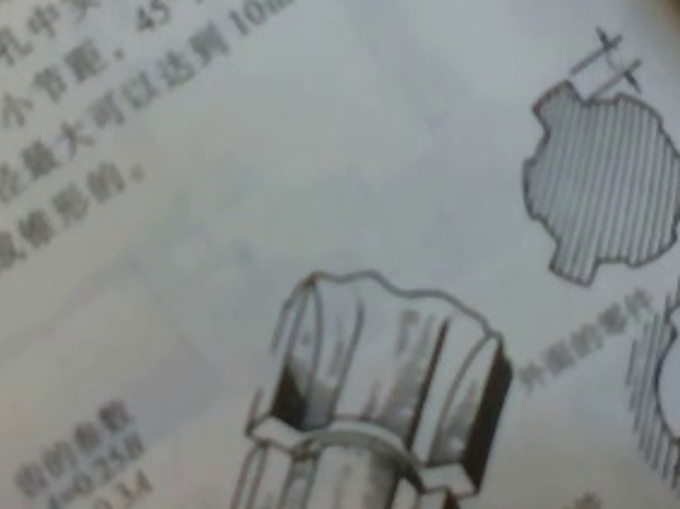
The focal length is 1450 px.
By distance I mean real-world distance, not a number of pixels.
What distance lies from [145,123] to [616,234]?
40mm

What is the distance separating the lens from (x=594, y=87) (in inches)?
4.74

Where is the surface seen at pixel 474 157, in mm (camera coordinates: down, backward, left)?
(-8, -117, -11)

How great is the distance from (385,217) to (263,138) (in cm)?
1.2

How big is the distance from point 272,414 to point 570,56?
1.49 inches

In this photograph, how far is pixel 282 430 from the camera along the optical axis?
11.2 centimetres

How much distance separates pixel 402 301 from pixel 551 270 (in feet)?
0.04

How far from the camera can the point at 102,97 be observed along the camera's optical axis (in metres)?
0.11

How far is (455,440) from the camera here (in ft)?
0.38

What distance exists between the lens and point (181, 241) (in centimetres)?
11.0

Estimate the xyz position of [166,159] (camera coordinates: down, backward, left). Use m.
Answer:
(-0.007, -0.110, 0.013)

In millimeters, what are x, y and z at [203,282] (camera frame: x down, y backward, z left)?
(2, -111, 10)

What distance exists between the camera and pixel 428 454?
0.12 metres

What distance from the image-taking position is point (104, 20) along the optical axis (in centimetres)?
10.9

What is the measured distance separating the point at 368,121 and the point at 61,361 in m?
0.03

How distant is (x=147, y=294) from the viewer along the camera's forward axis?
0.359 ft

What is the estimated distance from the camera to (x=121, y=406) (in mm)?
109
